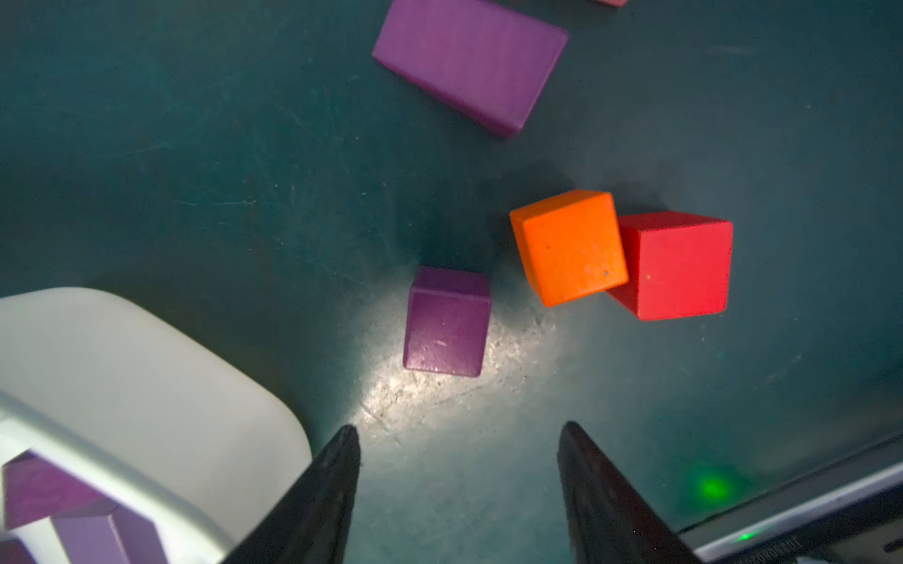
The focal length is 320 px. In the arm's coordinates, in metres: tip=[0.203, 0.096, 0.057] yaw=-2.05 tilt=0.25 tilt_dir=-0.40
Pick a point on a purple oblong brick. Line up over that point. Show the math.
Purple oblong brick: pixel (469, 64)
Where the gripper would land: (455, 361)
Error right in the image ≈ 0.004 m
Error up in the image ≈ 0.108 m
Image right, in the arm's axes = (cos(yaw), sin(yaw)) = (cos(-2.05), sin(-2.05)) = (-0.461, -0.887)
Image up, in the arm's axes = (-sin(yaw), cos(yaw)) = (0.887, -0.461)
Move = error right · image right + error up · image up = 0.004 · (-0.461, -0.887) + 0.108 · (0.887, -0.461) = (0.094, -0.053) m
New position = tip + move = (0.203, 0.096) + (0.094, -0.053) = (0.297, 0.043) m
Distance to move = √(0.094² + (-0.053)²) = 0.108 m
Lined up already (within 0.02 m)? 0.108 ≥ 0.02, so no
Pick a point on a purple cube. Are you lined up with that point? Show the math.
Purple cube: pixel (447, 323)
Where the gripper would land: (455, 361)
Error right in the image ≈ -0.003 m
Error up in the image ≈ 0.029 m
Image right, in the arm's axes = (cos(yaw), sin(yaw)) = (cos(-2.05), sin(-2.05)) = (-0.461, -0.887)
Image up, in the arm's axes = (-sin(yaw), cos(yaw)) = (0.887, -0.461)
Move = error right · image right + error up · image up = -0.003 · (-0.461, -0.887) + 0.029 · (0.887, -0.461) = (0.027, -0.011) m
New position = tip + move = (0.203, 0.096) + (0.027, -0.011) = (0.230, 0.085) m
Distance to move = √(0.027² + (-0.011)²) = 0.029 m
Lined up (within 0.02 m)? 0.029 ≥ 0.02, so no
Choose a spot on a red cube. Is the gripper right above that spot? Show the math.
Red cube: pixel (676, 264)
Where the gripper would land: (455, 361)
Error right in the image ≈ 0.072 m
Error up in the image ≈ 0.049 m
Image right, in the arm's axes = (cos(yaw), sin(yaw)) = (cos(-2.05), sin(-2.05)) = (-0.461, -0.887)
Image up, in the arm's axes = (-sin(yaw), cos(yaw)) = (0.887, -0.461)
Move = error right · image right + error up · image up = 0.072 · (-0.461, -0.887) + 0.049 · (0.887, -0.461) = (0.010, -0.086) m
New position = tip + move = (0.203, 0.096) + (0.010, -0.086) = (0.213, 0.010) m
Distance to move = √(0.010² + (-0.086)²) = 0.087 m
Lined up (within 0.02 m)? 0.087 ≥ 0.02, so no
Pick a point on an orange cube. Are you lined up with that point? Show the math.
Orange cube: pixel (570, 247)
Where the gripper would land: (455, 361)
Error right in the image ≈ 0.038 m
Error up in the image ≈ 0.053 m
Image right, in the arm's axes = (cos(yaw), sin(yaw)) = (cos(-2.05), sin(-2.05)) = (-0.461, -0.887)
Image up, in the arm's axes = (-sin(yaw), cos(yaw)) = (0.887, -0.461)
Move = error right · image right + error up · image up = 0.038 · (-0.461, -0.887) + 0.053 · (0.887, -0.461) = (0.029, -0.058) m
New position = tip + move = (0.203, 0.096) + (0.029, -0.058) = (0.232, 0.038) m
Distance to move = √(0.029² + (-0.058)²) = 0.065 m
Lined up (within 0.02 m)? 0.065 ≥ 0.02, so no
